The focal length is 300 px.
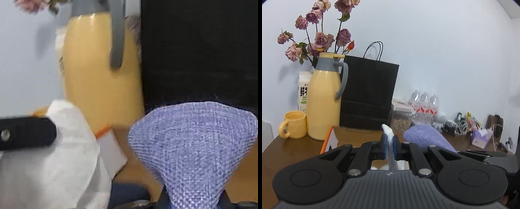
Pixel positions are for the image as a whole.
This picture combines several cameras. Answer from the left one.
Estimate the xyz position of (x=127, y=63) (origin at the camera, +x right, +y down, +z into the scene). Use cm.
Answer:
(-0.4, -6.8, 50.0)

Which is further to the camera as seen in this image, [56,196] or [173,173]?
[56,196]

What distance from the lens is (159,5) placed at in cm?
55.8

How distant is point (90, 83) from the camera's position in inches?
19.56

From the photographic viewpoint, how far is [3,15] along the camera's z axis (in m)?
0.980

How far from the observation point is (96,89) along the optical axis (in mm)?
496

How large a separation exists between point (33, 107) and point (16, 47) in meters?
0.214

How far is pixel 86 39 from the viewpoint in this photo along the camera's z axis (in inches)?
19.12

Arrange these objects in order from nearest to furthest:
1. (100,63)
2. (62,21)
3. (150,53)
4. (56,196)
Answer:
(56,196)
(100,63)
(150,53)
(62,21)

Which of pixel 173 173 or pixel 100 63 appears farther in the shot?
pixel 100 63

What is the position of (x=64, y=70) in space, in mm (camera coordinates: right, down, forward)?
(-117, -60, 531)

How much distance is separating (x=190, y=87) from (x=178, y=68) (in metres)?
0.044

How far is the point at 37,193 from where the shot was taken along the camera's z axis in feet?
0.515

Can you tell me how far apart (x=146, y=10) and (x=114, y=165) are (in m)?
0.305

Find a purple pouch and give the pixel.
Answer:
[193, 147]

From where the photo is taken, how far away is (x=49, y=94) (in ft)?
3.124

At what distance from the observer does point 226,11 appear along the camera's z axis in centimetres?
48.6

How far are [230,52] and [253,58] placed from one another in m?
0.045
